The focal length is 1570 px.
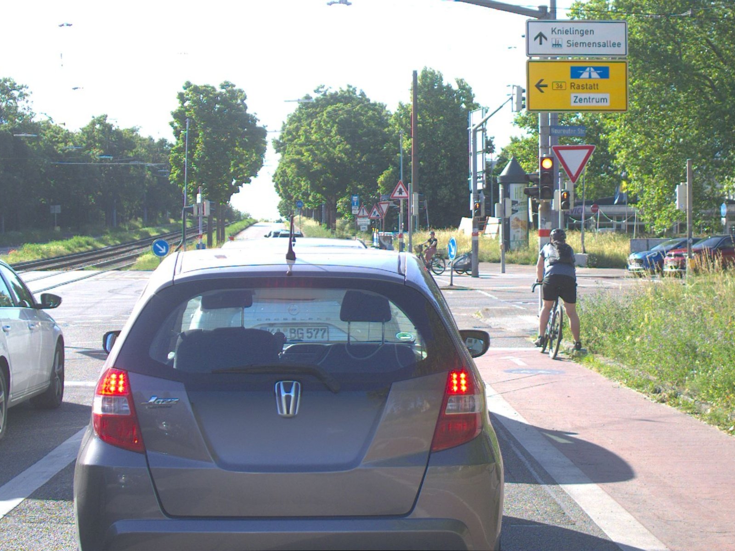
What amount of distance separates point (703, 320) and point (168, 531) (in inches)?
525

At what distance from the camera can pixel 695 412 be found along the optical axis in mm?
14569

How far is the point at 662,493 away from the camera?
32.5 feet

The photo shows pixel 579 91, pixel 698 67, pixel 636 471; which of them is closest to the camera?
pixel 636 471

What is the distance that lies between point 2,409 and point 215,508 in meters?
6.29

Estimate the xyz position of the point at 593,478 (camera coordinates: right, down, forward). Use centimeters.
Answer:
(151, 134, 1050)

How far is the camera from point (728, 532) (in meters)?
8.56

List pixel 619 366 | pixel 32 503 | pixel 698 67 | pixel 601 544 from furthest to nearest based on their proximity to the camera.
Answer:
pixel 698 67, pixel 619 366, pixel 32 503, pixel 601 544

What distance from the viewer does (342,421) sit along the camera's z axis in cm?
576

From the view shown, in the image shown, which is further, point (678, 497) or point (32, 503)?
point (678, 497)

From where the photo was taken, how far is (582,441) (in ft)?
41.2

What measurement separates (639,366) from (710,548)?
10186 mm

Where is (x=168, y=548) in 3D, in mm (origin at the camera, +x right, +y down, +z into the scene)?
(-726, 987, 5738)

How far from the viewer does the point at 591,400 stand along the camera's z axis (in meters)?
15.6

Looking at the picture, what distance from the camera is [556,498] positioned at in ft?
31.9

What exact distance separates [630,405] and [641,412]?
45 cm

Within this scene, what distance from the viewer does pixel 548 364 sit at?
1977cm

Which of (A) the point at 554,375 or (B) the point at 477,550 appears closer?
(B) the point at 477,550

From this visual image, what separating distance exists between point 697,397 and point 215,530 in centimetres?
1015

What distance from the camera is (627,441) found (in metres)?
12.6

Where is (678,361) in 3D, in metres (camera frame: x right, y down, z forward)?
(3.24, 0.88, 16.40)

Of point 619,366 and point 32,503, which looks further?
point 619,366

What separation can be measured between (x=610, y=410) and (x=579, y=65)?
634 inches
